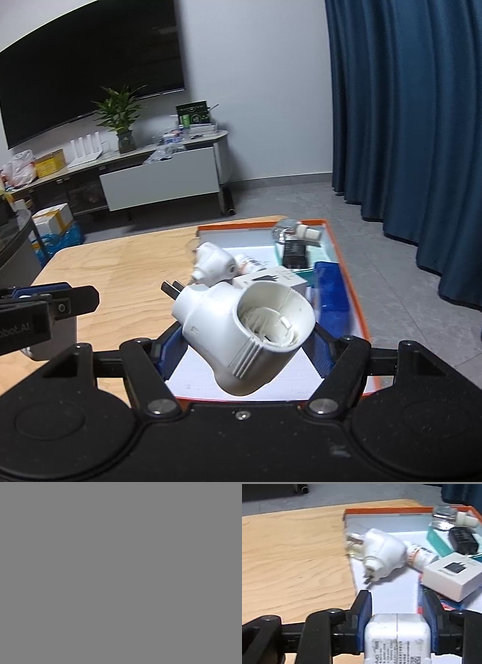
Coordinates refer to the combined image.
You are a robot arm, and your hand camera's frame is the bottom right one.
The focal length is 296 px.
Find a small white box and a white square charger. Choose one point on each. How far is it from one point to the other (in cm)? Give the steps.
Small white box: pixel (456, 575), depth: about 33.8 cm
White square charger: pixel (398, 646), depth: about 10.4 cm
Gap in the image plane: about 6.9 cm
Depth gap = 33.8 - 10.4 = 23.4 cm
Straight-line distance = sqrt(gap in the image plane^2 + depth gap^2) = sqrt(6.9^2 + 23.4^2) = 24.4 cm
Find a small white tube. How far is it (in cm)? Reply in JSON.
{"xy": [421, 556], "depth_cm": 39.1}
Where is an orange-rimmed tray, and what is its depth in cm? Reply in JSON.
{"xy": [383, 510], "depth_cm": 45.8}
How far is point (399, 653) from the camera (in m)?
0.10
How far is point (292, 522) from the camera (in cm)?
48.1
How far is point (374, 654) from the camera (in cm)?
10.4
